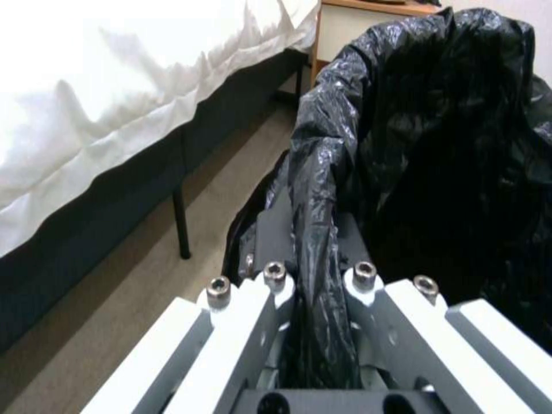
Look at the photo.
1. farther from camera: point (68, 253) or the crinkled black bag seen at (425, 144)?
point (68, 253)
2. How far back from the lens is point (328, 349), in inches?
3.3 in
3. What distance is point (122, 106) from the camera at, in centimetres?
38.0 cm
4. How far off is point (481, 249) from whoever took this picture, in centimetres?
20.8 cm
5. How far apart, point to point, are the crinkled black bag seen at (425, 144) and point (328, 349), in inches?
5.6 in
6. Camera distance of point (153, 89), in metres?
0.420 m
